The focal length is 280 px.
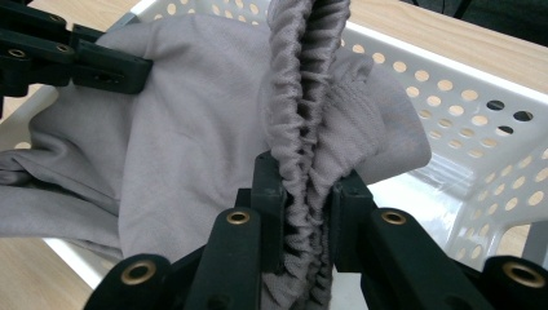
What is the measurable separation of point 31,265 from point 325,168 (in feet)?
0.862

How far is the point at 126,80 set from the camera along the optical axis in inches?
6.39

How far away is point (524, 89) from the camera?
0.155m

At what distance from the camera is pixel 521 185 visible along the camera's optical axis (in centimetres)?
16.0

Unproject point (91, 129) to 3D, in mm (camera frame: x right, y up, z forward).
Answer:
(-116, 16, 177)

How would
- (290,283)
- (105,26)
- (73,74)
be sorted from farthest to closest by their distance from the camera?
(105,26) > (73,74) > (290,283)

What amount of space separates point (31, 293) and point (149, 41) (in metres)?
0.211

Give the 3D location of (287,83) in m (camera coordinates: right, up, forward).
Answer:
(0.004, 0.021, 0.084)

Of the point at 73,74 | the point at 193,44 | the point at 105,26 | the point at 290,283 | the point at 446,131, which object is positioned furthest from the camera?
the point at 105,26

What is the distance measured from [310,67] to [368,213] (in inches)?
1.88

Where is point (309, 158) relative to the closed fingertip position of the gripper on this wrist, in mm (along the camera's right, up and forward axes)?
(2, 5, -24)

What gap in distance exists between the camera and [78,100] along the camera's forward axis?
0.176 metres

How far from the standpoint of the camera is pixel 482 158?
20.2 centimetres

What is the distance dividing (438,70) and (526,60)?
0.168 m

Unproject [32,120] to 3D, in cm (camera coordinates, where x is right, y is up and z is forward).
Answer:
(-15.4, 2.2, 17.9)

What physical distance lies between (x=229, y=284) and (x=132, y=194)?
0.413 feet

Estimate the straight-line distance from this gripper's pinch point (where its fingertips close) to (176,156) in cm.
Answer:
7.8

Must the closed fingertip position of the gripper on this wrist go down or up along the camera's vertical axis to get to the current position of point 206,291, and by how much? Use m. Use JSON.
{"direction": "down", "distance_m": 0.018}

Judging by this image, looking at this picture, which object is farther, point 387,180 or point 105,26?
point 105,26

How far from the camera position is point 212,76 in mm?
165

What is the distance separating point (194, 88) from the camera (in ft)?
0.549

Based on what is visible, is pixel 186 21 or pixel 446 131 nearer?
pixel 186 21

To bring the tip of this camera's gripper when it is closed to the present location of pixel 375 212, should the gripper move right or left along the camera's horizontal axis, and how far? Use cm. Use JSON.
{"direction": "right", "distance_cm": 1.8}

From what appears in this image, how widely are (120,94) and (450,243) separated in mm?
243

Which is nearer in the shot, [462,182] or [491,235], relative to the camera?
[491,235]

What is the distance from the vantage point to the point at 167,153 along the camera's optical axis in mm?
161

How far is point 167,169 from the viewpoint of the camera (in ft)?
0.514
